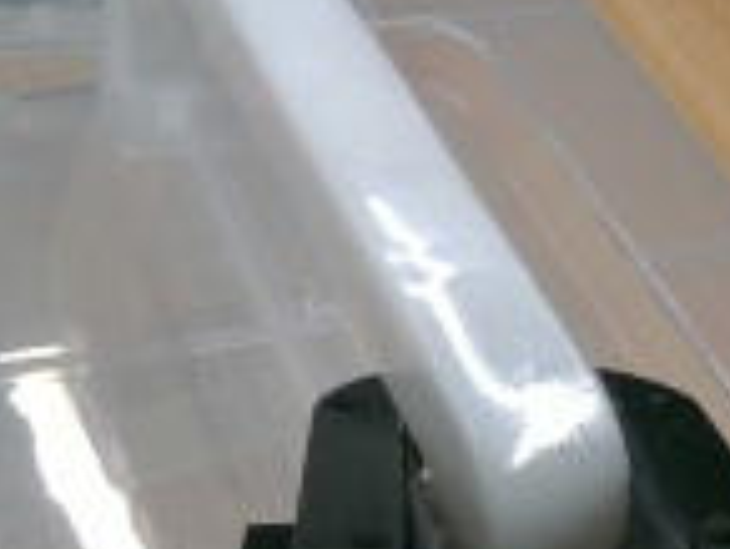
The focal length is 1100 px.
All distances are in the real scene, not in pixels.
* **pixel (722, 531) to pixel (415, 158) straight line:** 2 inches.
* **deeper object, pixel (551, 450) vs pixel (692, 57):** Pixel (692, 57).
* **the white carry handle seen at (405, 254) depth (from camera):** 4 inches.
